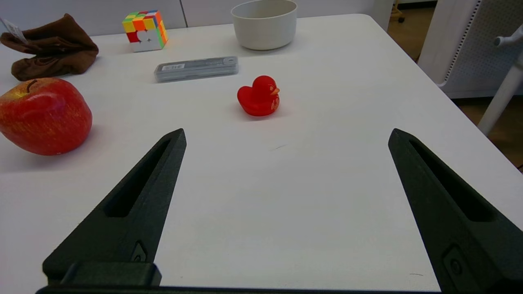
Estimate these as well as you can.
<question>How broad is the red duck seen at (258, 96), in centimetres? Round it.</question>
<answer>roughly 5 cm</answer>
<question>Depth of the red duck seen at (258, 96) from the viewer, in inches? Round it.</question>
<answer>roughly 12 in</answer>
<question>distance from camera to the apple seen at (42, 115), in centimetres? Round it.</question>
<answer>roughly 25 cm</answer>
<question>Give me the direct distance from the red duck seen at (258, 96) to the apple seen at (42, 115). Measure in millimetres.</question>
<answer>roughly 215 mm</answer>
